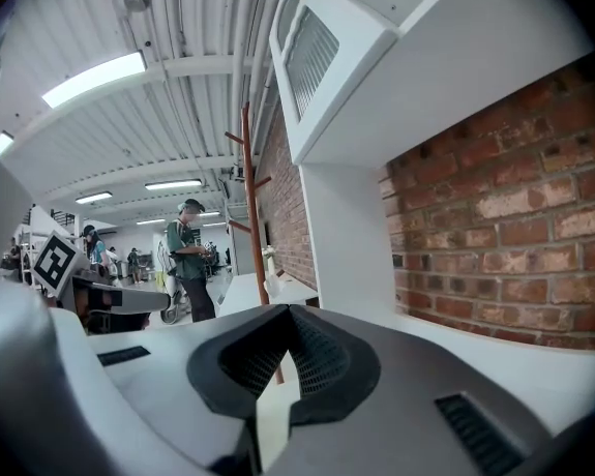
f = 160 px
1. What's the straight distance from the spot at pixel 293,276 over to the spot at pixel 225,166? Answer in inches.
104.9 in.
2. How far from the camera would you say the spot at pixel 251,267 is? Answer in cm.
217.6 cm.
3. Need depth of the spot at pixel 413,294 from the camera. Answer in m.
0.417 m.
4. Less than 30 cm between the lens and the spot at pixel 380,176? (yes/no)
No.
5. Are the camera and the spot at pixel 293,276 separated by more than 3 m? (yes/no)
No.
